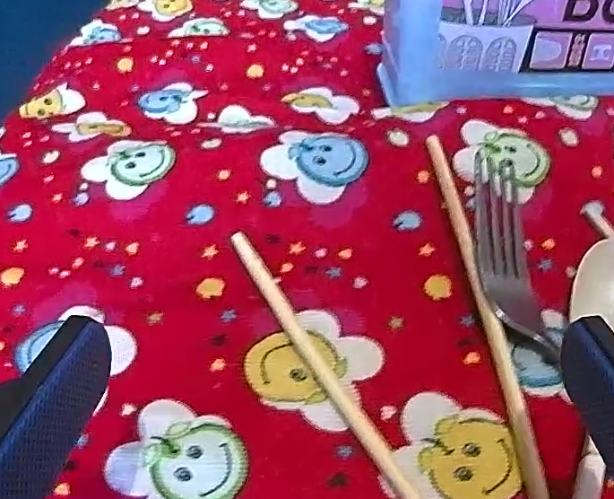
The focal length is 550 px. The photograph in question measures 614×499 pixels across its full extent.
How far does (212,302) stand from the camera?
6.91 inches

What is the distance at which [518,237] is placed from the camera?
0.180m

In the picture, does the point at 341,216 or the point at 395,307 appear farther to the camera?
the point at 341,216

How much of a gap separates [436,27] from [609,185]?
0.098m

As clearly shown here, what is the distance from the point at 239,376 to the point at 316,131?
0.111 meters

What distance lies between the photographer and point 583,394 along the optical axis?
0.100 meters

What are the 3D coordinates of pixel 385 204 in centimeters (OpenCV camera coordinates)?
(2.9, -1.6, 20.0)

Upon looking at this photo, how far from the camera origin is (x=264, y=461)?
0.140m

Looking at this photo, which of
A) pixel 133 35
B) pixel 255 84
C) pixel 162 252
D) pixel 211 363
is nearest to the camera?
pixel 211 363

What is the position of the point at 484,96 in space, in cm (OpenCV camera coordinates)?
(8.2, -6.9, 23.9)

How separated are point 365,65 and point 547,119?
111 mm

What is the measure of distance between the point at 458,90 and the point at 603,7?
0.258 feet

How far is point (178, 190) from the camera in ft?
0.667

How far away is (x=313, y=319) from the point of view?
6.69 inches

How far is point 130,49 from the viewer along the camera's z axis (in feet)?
0.976

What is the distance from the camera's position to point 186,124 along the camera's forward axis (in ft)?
0.830

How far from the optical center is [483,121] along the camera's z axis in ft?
0.716

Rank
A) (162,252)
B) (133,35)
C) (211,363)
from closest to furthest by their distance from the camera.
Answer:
(211,363)
(162,252)
(133,35)

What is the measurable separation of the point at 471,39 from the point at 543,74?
0.136 feet

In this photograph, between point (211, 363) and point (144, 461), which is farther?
point (211, 363)

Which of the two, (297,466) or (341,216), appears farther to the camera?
(341,216)

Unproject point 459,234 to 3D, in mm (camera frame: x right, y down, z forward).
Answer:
(51, -4, 180)

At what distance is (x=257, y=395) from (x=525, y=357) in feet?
0.258
